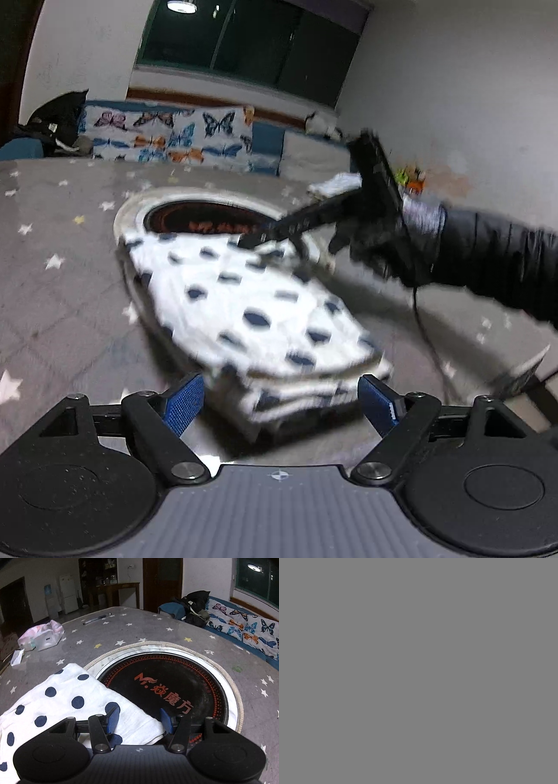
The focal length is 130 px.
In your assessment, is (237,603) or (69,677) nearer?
(69,677)

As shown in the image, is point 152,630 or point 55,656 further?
point 152,630

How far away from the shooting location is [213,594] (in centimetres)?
133.5

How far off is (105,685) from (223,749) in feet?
0.68

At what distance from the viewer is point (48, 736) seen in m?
0.05

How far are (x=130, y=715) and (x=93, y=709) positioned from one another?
0.05 m

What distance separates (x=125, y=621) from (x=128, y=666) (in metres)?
0.28

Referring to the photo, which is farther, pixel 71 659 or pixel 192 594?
pixel 192 594

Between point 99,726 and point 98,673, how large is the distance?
0.607 feet

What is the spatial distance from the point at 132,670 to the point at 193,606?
1.44 metres

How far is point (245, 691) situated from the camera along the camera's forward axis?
19.9cm

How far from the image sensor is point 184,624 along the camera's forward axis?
445 mm

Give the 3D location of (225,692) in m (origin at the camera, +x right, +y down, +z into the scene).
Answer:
(0.164, 0.027, 0.203)

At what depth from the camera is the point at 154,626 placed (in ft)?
1.37

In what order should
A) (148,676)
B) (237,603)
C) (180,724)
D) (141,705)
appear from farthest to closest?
(237,603), (148,676), (141,705), (180,724)

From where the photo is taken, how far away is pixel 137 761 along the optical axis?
0.160ft

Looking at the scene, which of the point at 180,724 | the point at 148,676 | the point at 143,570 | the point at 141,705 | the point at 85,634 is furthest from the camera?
the point at 143,570

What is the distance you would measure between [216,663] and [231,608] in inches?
61.55

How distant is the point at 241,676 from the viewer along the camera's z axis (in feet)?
0.76

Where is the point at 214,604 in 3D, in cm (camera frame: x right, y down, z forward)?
(98.2, -96.4, 126.7)

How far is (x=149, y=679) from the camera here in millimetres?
235

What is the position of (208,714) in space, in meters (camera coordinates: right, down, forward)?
(0.108, 0.057, 0.175)

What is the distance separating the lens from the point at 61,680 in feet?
0.63
